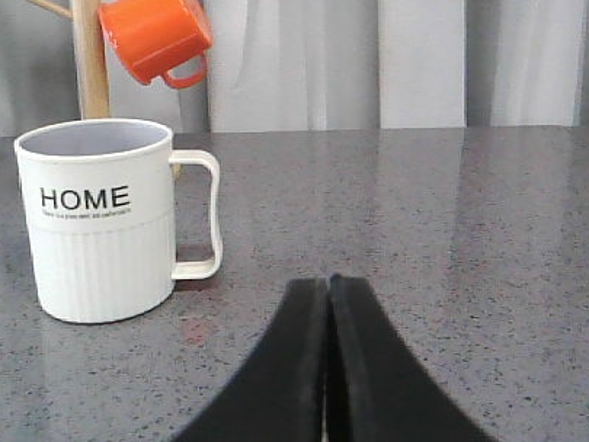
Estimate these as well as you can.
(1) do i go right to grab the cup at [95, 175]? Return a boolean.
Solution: False
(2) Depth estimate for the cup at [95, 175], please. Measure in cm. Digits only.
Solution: 36.4
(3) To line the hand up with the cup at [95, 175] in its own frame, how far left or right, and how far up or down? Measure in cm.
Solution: left by 12.1, then down by 6.5
